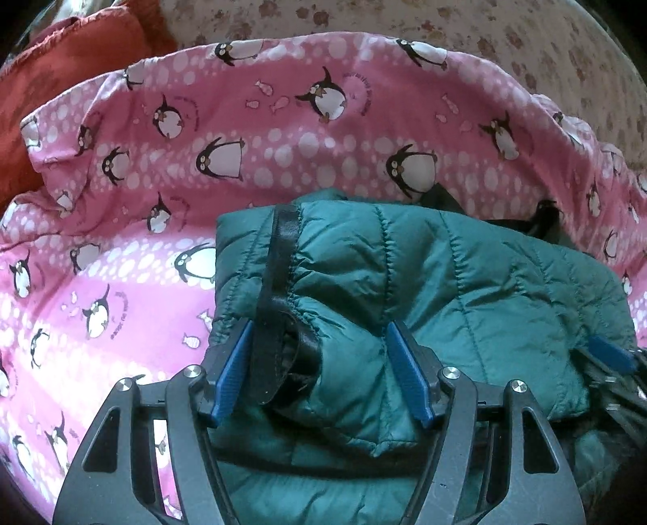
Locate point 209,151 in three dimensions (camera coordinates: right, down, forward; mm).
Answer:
(-112, -115, 217)

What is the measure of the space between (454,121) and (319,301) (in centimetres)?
21.8

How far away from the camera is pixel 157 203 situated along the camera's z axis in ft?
0.809

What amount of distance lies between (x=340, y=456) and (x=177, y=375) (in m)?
0.071

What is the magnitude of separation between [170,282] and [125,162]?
19.2cm

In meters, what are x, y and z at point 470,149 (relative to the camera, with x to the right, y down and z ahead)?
(0.148, -0.114, 0.195)

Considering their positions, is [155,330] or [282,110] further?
[282,110]

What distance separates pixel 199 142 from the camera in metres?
0.217

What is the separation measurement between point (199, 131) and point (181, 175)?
5.2 cm

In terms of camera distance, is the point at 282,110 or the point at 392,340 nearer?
the point at 392,340

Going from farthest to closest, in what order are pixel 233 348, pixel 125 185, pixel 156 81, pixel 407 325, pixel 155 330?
1. pixel 125 185
2. pixel 156 81
3. pixel 155 330
4. pixel 407 325
5. pixel 233 348

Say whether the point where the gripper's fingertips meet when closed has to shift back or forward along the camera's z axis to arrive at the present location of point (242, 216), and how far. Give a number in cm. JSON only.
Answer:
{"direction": "forward", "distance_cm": 3.4}

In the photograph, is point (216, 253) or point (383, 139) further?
point (383, 139)

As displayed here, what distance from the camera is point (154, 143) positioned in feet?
0.736

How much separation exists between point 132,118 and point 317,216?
0.303m

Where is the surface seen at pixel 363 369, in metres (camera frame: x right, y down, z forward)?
(0.017, 0.040, 0.090)

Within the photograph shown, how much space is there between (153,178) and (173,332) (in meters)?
0.199

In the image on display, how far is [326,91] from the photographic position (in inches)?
7.78

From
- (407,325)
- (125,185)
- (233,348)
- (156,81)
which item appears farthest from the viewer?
(125,185)

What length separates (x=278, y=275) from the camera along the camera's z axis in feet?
0.346

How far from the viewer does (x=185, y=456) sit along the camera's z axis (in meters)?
0.040

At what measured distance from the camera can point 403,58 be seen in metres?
0.160

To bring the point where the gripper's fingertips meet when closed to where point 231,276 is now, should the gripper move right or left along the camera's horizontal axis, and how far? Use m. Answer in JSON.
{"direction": "left", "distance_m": 0.049}

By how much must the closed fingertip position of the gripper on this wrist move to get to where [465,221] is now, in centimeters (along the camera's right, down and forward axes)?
(9.1, -6.2, 0.6)

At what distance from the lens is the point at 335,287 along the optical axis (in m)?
0.107

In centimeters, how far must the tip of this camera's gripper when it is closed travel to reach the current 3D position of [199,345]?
8.8

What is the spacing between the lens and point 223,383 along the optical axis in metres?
0.071
